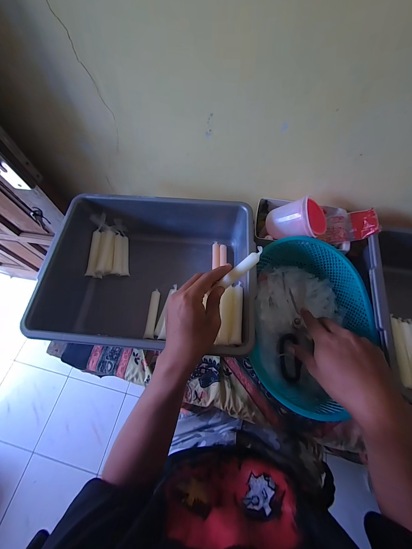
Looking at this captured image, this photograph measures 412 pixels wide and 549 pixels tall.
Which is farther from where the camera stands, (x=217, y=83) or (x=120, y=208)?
(x=120, y=208)

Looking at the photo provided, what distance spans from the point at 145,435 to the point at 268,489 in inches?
7.72

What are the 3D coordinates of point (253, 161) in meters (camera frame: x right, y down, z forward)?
(0.092, -0.220, 0.415)

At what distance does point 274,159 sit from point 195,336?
13.85 inches

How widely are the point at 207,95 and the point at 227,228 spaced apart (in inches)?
9.84

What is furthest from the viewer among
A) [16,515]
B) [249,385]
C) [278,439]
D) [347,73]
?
[16,515]

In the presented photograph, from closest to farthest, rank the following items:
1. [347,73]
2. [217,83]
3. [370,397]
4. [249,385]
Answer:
[370,397], [347,73], [217,83], [249,385]

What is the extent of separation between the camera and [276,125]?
362 millimetres

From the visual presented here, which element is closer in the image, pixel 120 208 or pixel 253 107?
pixel 253 107

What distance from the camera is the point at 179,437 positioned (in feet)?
1.57

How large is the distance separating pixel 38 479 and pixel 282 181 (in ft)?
4.59

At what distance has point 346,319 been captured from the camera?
1.374ft

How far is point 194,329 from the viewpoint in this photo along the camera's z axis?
0.894 feet

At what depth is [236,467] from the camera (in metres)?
0.35

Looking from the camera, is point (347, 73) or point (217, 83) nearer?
point (347, 73)

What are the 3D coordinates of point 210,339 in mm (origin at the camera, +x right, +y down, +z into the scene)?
(6, 88, 289)

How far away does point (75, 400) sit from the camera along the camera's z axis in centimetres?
100.2

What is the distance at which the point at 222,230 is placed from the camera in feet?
1.69

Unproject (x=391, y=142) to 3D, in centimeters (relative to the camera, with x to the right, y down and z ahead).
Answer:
(30.9, -22.0, 35.4)

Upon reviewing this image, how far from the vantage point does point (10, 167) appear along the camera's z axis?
0.47 metres

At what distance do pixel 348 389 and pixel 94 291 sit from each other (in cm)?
49.9

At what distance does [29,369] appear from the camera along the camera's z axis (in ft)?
3.37

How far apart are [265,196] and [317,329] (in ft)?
0.96
